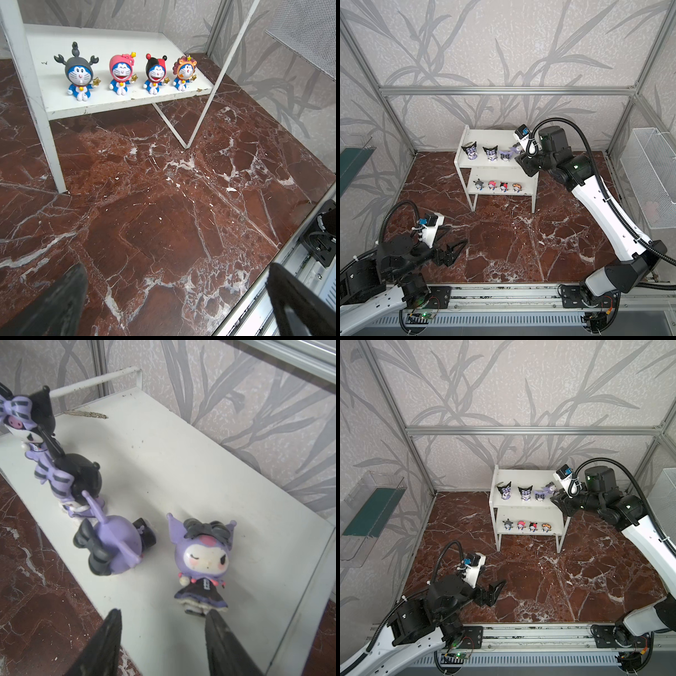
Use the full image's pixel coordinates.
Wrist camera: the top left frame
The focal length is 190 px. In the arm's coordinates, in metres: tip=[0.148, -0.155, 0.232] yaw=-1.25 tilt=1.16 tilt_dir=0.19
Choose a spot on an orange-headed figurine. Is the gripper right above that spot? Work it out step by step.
Orange-headed figurine: at (184, 71)
Where the gripper would land: (128, 311)
Error right in the picture ≈ 0.023 m
Error up in the picture ≈ 0.274 m
Picture right, in the arm's axes = (cos(yaw), sin(yaw)) = (cos(-1.25), sin(-1.25)) = (0.315, -0.949)
Picture up, in the arm's axes = (-sin(yaw), cos(yaw)) = (0.949, 0.315)
Move = error right * picture right + error up * picture up = 0.023 * (0.315, -0.949) + 0.274 * (0.949, 0.315) = (0.267, 0.064) m
Target = tip + move = (0.148, -0.155) + (0.267, 0.064) = (0.415, -0.091) m
Length of the move = sqrt(0.267^2 + 0.064^2) = 0.275 m
Lined up (within 0.02 m)? 0.275 >= 0.02, so no
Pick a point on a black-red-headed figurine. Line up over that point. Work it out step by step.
Black-red-headed figurine: at (156, 73)
Where the gripper would land: (128, 311)
Error right in the picture ≈ -0.018 m (measured in the arm's xy plane; from this camera angle, the point appears right of the landing spot)
Error up in the picture ≈ 0.243 m
Picture right, in the arm's axes = (cos(yaw), sin(yaw)) = (cos(-1.25), sin(-1.25)) = (0.315, -0.949)
Picture up, in the arm's axes = (-sin(yaw), cos(yaw)) = (0.949, 0.315)
Move = error right * picture right + error up * picture up = -0.018 * (0.315, -0.949) + 0.243 * (0.949, 0.315) = (0.225, 0.094) m
Target = tip + move = (0.148, -0.155) + (0.225, 0.094) = (0.373, -0.061) m
Length of the move = sqrt(0.225^2 + 0.094^2) = 0.244 m
Lined up already (within 0.02 m)? 0.244 >= 0.02, so no
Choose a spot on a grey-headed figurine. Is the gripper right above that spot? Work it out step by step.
Grey-headed figurine: at (79, 73)
Where the gripper would land: (128, 311)
Error right in the picture ≈ -0.104 m
Error up in the picture ≈ 0.192 m
Picture right, in the arm's axes = (cos(yaw), sin(yaw)) = (cos(-1.25), sin(-1.25)) = (0.315, -0.949)
Picture up, in the arm's axes = (-sin(yaw), cos(yaw)) = (0.949, 0.315)
Move = error right * picture right + error up * picture up = -0.104 * (0.315, -0.949) + 0.192 * (0.949, 0.315) = (0.149, 0.159) m
Target = tip + move = (0.148, -0.155) + (0.149, 0.159) = (0.297, 0.004) m
Length of the move = sqrt(0.149^2 + 0.159^2) = 0.218 m
Lined up (within 0.02 m)? 0.218 >= 0.02, so no
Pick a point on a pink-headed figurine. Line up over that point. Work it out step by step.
Pink-headed figurine: at (121, 73)
Where the gripper would land: (128, 311)
Error right in the picture ≈ -0.063 m
Error up in the picture ≈ 0.221 m
Picture right, in the arm's axes = (cos(yaw), sin(yaw)) = (cos(-1.25), sin(-1.25)) = (0.315, -0.949)
Picture up, in the arm's axes = (-sin(yaw), cos(yaw)) = (0.949, 0.315)
Move = error right * picture right + error up * picture up = -0.063 * (0.315, -0.949) + 0.221 * (0.949, 0.315) = (0.190, 0.129) m
Target = tip + move = (0.148, -0.155) + (0.190, 0.129) = (0.338, -0.026) m
Length of the move = sqrt(0.190^2 + 0.129^2) = 0.230 m
Lined up already (within 0.02 m)? 0.230 >= 0.02, so no
